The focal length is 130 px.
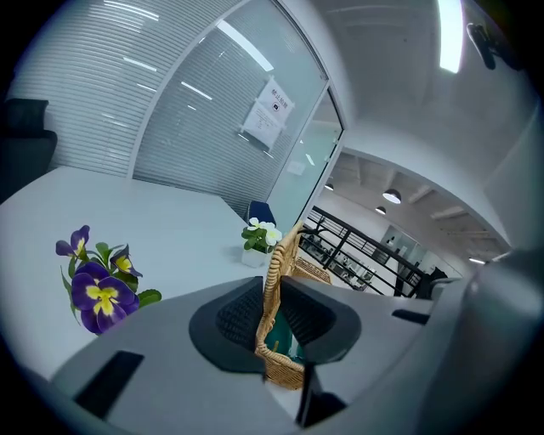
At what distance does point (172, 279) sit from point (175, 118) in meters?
0.761

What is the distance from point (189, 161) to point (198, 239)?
0.552 m

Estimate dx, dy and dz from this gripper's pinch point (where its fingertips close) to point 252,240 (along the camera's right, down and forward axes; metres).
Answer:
(-0.056, 0.014, 0.221)

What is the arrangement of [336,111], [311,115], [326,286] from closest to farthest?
1. [326,286]
2. [311,115]
3. [336,111]

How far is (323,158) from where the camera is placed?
1.877m

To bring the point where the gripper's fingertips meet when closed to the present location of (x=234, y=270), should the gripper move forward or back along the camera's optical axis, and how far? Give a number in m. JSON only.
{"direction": "forward", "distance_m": 0.220}

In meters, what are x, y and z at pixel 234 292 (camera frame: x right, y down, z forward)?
(-0.025, 0.053, 0.079)

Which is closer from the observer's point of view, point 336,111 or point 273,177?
point 273,177

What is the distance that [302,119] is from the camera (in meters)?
1.067

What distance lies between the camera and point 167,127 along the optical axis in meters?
0.479

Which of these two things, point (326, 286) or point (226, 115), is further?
point (226, 115)

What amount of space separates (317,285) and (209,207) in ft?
2.188

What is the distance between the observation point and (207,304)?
6.1 cm

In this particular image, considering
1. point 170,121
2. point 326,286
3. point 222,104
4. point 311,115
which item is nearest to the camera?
point 326,286

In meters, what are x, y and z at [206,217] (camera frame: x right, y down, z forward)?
(-0.284, 0.007, 0.534)

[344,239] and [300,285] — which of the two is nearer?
[300,285]

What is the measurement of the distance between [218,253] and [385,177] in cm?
544.4

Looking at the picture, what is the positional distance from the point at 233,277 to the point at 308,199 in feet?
6.437

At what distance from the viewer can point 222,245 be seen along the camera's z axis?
41.0 centimetres

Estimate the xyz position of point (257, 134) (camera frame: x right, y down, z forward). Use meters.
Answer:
(-0.099, -0.606, 0.865)

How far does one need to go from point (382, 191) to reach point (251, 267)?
18.008ft

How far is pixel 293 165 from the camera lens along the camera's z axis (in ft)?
5.004

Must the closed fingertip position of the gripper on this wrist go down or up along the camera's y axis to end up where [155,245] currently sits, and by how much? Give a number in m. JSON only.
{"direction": "down", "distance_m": 0.025}

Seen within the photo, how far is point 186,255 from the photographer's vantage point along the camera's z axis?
293mm

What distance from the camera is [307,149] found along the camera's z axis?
5.001 ft

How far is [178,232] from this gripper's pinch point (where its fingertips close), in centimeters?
38.8

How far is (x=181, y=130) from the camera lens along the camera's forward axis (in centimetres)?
54.0
